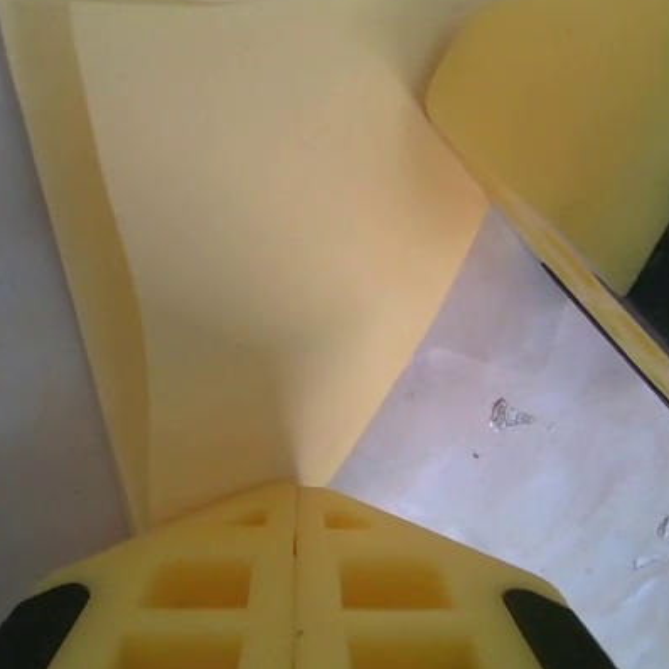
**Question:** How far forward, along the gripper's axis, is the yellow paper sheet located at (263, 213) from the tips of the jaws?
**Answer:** 8 mm more.

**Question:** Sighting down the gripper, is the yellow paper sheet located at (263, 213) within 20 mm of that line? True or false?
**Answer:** False.

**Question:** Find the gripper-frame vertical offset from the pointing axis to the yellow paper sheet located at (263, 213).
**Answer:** It's 43 mm up in the gripper's frame.

